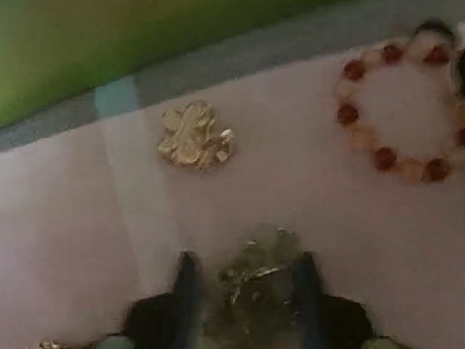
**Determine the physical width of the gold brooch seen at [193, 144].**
2.5 cm.

